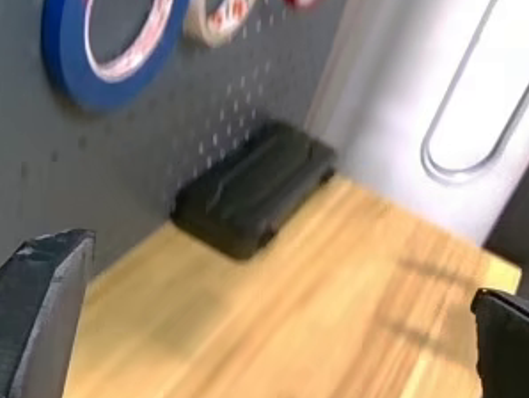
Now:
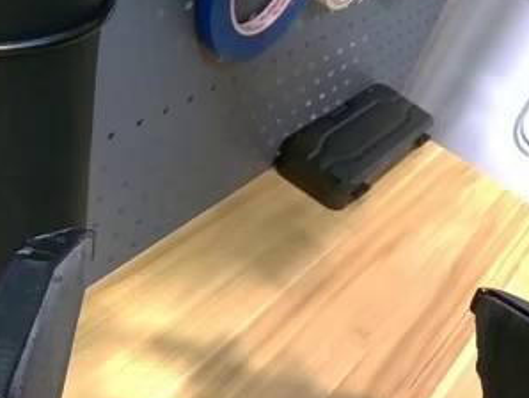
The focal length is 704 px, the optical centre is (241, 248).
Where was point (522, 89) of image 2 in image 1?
[424, 112]
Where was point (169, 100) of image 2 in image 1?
[25, 161]
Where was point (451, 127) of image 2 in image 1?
[357, 159]
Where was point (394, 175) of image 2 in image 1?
[303, 215]
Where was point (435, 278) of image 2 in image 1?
[359, 325]
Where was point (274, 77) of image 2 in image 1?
[155, 123]
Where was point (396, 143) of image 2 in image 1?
[301, 181]
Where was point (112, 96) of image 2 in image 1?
out of view
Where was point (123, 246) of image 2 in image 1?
out of view
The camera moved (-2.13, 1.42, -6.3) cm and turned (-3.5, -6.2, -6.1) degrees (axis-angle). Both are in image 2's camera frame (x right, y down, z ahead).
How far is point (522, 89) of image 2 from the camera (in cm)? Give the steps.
Match in image 1: (424, 112)
Lens distortion: small
Corrected for the turn = (424, 112) rotated by (3.5, 6.2, 6.1) degrees = (528, 87)
Shift in x = 528 - 522 = 6 px, too small to triangulate
Depth by eye ≈ 101.8 cm
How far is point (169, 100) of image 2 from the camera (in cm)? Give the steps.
Match in image 1: (25, 161)
Lens distortion: small
Corrected for the turn = (25, 161) rotated by (3.5, 6.2, 6.1) degrees = (117, 102)
Shift in x = 117 - 169 = -52 px
Pixels from centre = 117 - 241 = -124 px
Depth = (focal length * move right - pixels from centre * move ahead) / shift = (704 * (-2.13) - (-124) * (-6.3)) / (-52) = (-1499.52 - 781.2) / (-52) = -2280.72 / (-52) = 43.9 cm
